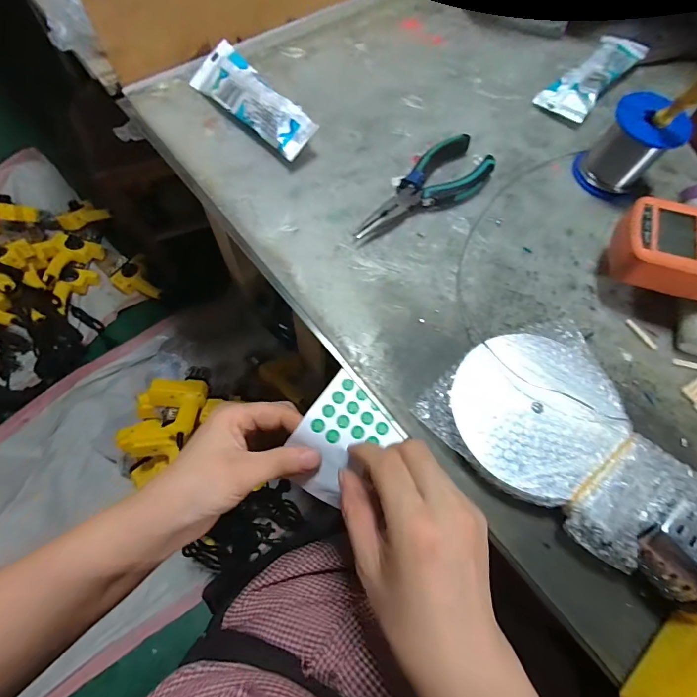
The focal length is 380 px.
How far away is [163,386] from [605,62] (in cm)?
92.3

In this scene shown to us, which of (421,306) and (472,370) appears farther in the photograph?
(421,306)

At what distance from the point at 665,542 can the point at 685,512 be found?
2.1cm

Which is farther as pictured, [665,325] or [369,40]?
[369,40]

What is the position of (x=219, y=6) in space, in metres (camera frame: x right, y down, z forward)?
(-0.135, -0.358, 0.393)

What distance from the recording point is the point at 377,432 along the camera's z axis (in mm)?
273

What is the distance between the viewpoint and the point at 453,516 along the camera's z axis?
0.615ft

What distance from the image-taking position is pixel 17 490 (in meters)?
0.916

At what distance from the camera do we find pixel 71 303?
1113 millimetres

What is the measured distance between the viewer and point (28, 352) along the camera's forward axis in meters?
1.043

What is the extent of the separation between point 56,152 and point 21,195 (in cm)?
58.5

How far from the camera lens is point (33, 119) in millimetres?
1547

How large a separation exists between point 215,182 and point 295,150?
0.079m

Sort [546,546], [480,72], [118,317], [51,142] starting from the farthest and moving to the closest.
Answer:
[51,142] → [118,317] → [480,72] → [546,546]

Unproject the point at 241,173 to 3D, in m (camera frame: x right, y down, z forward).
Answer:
(-0.100, -0.163, 0.350)

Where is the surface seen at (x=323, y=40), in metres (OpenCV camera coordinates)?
(-0.029, -0.353, 0.430)

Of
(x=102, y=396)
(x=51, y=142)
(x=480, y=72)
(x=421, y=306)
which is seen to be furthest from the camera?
(x=51, y=142)

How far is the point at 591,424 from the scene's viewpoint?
25.7cm

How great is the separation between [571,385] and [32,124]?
7.117 ft

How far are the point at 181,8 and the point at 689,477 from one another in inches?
22.81

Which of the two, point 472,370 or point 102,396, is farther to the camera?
point 102,396

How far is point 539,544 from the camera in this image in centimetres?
25.0

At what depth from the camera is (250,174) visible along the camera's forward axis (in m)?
0.351
